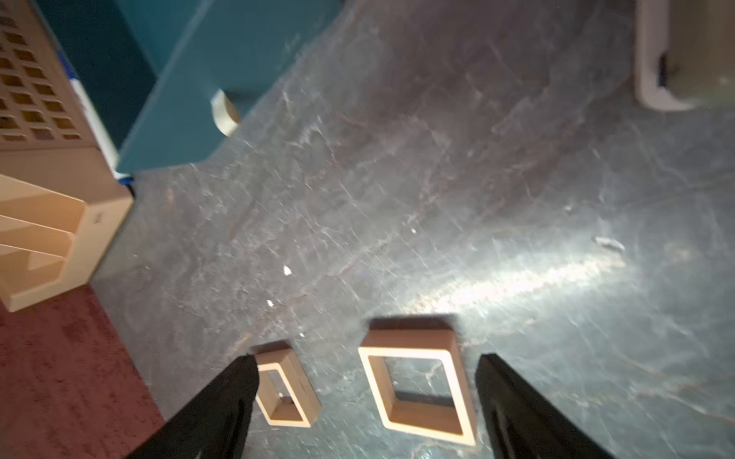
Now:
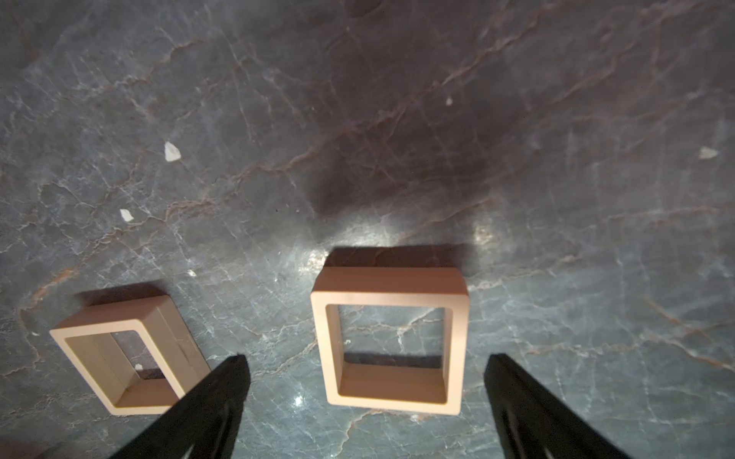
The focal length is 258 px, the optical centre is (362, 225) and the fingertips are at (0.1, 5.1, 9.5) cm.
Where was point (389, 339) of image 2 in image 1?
[422, 382]
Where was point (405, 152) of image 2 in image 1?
[398, 260]
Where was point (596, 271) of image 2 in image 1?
[558, 330]
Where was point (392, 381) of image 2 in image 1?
[428, 415]
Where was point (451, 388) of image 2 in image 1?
[462, 421]
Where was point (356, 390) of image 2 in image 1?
[402, 419]
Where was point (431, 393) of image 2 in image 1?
[452, 426]
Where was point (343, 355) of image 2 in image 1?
[394, 392]
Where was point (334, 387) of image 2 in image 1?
[385, 414]
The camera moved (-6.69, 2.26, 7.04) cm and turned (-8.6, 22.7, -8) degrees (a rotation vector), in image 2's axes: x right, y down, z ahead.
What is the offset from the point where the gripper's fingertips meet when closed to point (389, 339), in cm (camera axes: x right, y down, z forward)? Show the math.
Match in image 1: (422, 382)
Lens distortion: small
Without the rotation = (422, 382) rotated by (8.6, -22.7, 8) degrees = (299, 333)
Parallax in x = 299 - 389 = -90 px
Pixels from centre = 299 - 362 = -63 px
Depth = (focal length * move right - pixels from centre * move ahead) / parallax = (258 * (-6.69) - (-63) * 7.04) / (-90) = (-1726.02 - (-443.52)) / (-90) = -1282.5 / (-90) = 14.2 cm
Right of the camera ≈ 1.5 cm
Down from the camera ≈ 5.9 cm
Offset = (right, down, depth) - fingertips = (1.5, 5.9, 14.2) - (0.1, 5.1, 9.5) = (1.4, 0.8, 4.7) cm
Would the fingertips close on that exact spot? no
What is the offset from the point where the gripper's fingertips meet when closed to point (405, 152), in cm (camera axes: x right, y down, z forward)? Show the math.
Match in image 1: (398, 260)
Lens distortion: small
Without the rotation = (398, 260) rotated by (8.6, -22.7, 8) degrees = (292, 219)
Parallax in x = 292 - 405 = -113 px
Pixels from centre = 292 - 362 = -70 px
Depth = (focal length * move right - pixels from centre * move ahead) / parallax = (258 * (-6.69) - (-70) * 7.04) / (-113) = (-1726.02 - (-492.8)) / (-113) = -1233.22 / (-113) = 10.9 cm
Right of the camera ≈ 1.9 cm
Down from the camera ≈ -2.9 cm
Offset = (right, down, depth) - fingertips = (1.9, -2.9, 10.9) - (0.1, 5.1, 9.5) = (1.8, -8.0, 1.4) cm
Would the fingertips close on that exact spot? no
